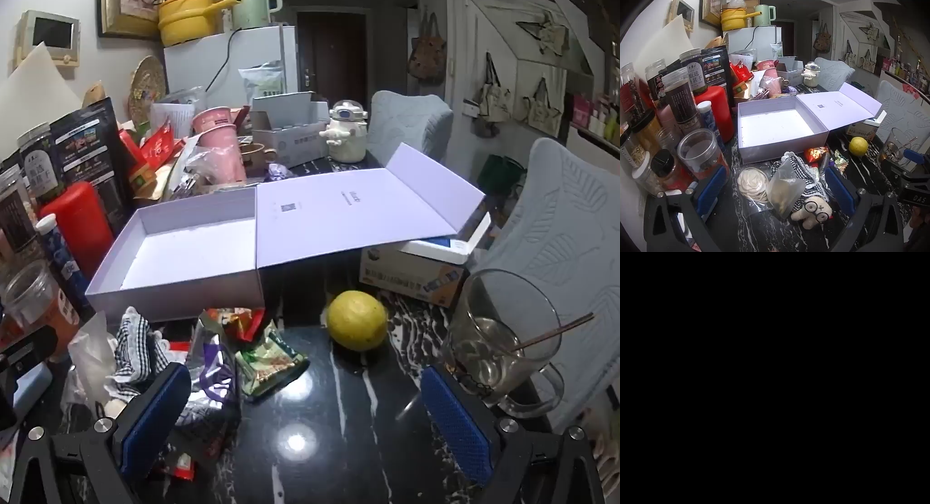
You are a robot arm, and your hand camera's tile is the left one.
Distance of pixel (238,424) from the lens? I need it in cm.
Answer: Roughly 19.9 centimetres.
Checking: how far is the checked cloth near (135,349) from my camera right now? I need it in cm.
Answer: About 19.0 centimetres from the camera.
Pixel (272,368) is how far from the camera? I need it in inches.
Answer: 9.0 inches or so.
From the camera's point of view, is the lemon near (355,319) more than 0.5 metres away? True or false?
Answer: False.
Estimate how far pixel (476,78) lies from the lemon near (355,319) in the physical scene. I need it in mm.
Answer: Roughly 2096 millimetres in a straight line.
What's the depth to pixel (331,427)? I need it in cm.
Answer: I'd say 19.8 centimetres.
